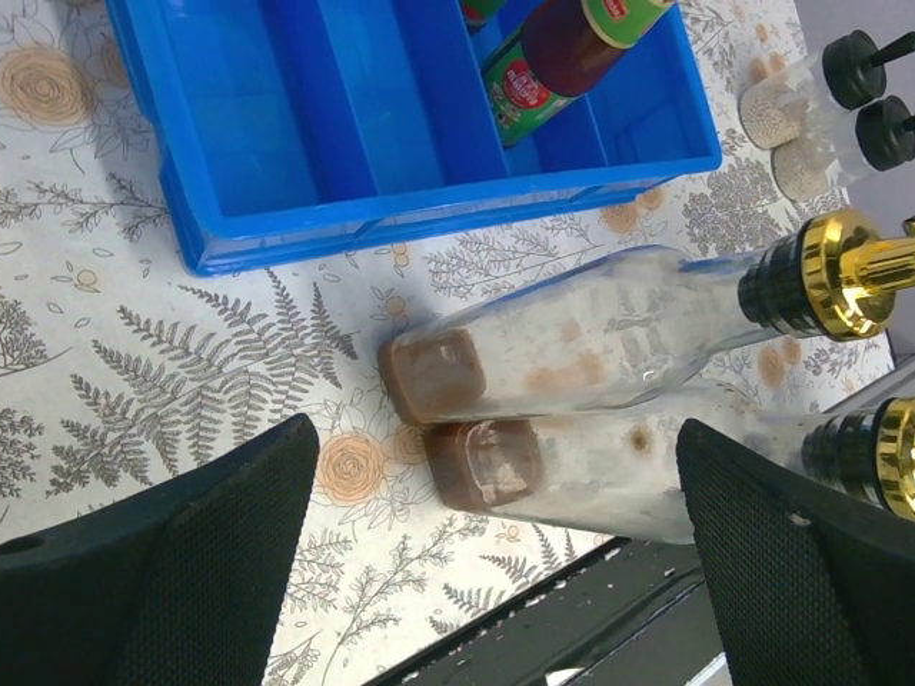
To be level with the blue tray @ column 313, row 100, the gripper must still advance 23.8 centimetres.
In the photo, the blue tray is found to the left of the gripper.
